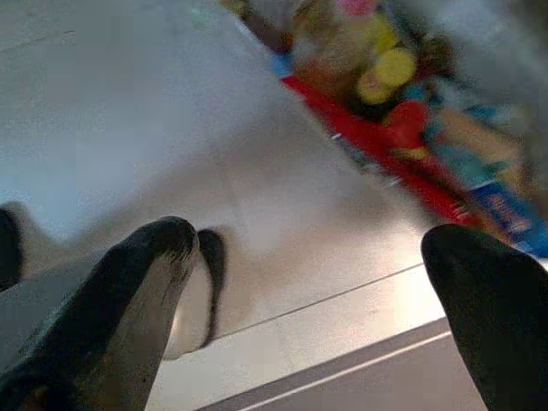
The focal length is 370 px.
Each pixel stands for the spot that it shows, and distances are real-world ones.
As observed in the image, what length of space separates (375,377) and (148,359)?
643mm

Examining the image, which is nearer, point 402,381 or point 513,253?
point 513,253

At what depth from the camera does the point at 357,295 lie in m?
0.638

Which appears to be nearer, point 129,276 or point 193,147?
point 129,276

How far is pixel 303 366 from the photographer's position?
63.8 cm

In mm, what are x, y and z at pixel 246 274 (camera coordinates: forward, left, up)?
(638, 48, -120)

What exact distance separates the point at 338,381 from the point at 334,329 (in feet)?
0.284

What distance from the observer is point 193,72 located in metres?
0.617

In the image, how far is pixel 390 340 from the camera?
2.068ft

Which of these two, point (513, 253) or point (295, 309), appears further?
point (295, 309)

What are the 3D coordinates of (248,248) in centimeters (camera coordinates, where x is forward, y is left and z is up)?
(63.6, 4.5, -7.4)

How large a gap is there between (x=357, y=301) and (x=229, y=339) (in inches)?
9.18

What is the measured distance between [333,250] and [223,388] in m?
0.307

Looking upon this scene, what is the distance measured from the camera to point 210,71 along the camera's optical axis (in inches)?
24.31

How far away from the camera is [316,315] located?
63.9cm

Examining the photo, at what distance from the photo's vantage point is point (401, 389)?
2.063ft

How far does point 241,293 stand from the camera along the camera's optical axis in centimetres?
63.9

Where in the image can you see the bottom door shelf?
(424, 159)
